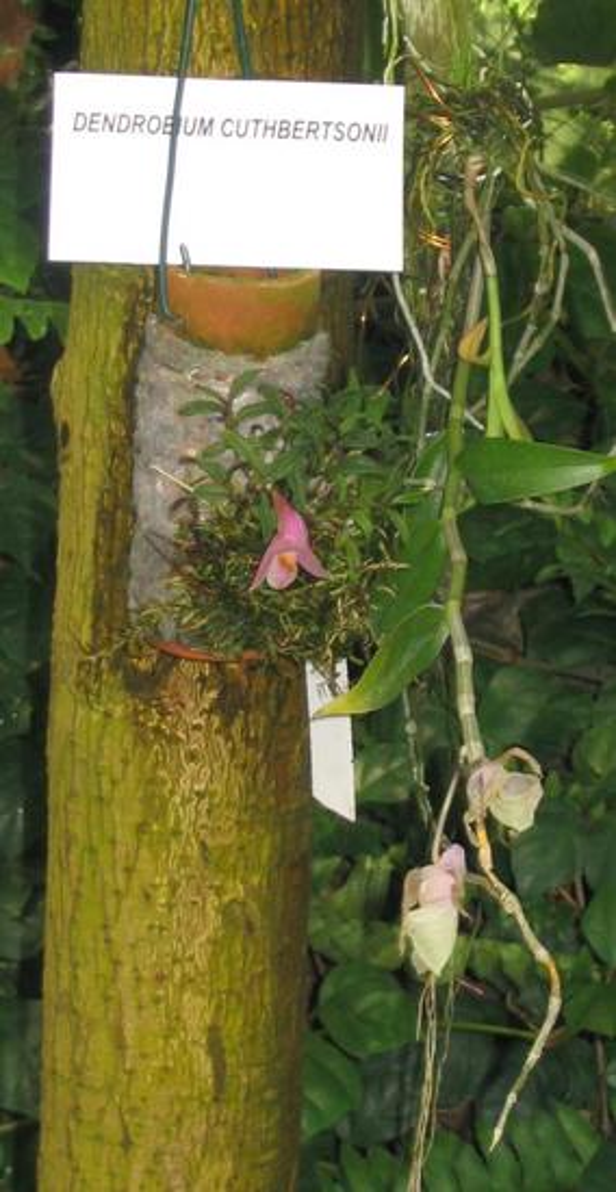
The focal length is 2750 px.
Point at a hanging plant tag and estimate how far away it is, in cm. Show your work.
Position in the image: (228, 174)
Edges: (55, 165), (402, 178)
Size in pixels = √((402 − 55)² + (178 − 165)²) = 347 px
Real size ≈ 15.0 cm
Distance from the camera = focal length × real size / size in pixels = 2750 × 15.0 / 347 = 118.9 cm
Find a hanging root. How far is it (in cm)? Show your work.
Position in the image: (536, 954)
Edges: (480, 820), (497, 1145)
Size in pixels = √((497 − 480)² + (1145 − 820)²) = 325 px
Real size ≈ 13.8 cm
Distance from the camera = focal length × real size / size in pixels = 2750 × 13.8 / 325 = 116.8 cm
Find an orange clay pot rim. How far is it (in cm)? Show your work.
Position in the image: (252, 276)
Edges: (176, 276), (319, 276)
Size in pixels = 319 − 176 = 143 px
Real size ≈ 6.3 cm
Distance from the camera = focal length × real size / size in pixels = 2750 × 6.3 / 143 = 121.2 cm
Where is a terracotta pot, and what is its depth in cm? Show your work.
Position in the image: (246, 308)
Edges: (170, 304), (317, 311)
Size in pixels = √((317 − 170)² + (311 − 304)²) = 147 px
Real size ≈ 6.4 cm
Distance from the camera = focal length × real size / size in pixels = 2750 × 6.4 / 147 = 119.7 cm
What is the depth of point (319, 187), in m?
1.191
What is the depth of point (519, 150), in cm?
125.9
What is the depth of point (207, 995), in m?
1.312
